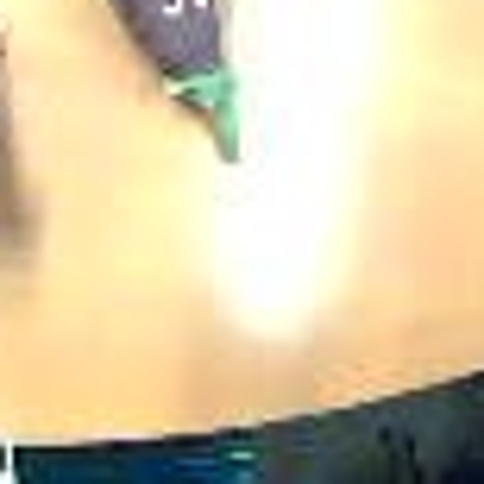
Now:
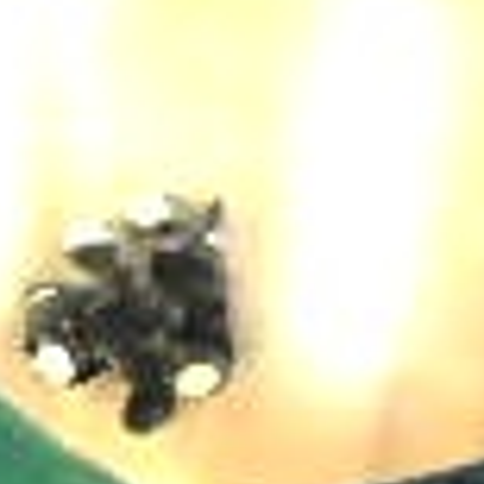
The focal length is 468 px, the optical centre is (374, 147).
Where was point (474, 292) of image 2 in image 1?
[356, 172]
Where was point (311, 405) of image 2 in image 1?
[118, 312]
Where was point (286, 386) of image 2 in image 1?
[80, 282]
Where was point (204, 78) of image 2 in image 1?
out of view
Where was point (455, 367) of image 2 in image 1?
[331, 272]
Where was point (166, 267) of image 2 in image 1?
out of view
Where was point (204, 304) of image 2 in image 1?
out of view
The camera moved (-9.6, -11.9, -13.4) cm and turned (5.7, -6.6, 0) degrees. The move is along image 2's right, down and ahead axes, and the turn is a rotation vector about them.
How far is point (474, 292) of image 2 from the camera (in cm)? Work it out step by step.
In image 1: (356, 172)
Lens distortion: too large to triangulate
Depth by eye ~ 59.3 cm
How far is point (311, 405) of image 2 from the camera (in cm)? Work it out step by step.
In image 1: (118, 312)
Lens distortion: too large to triangulate
Depth by eye ~ 47.5 cm
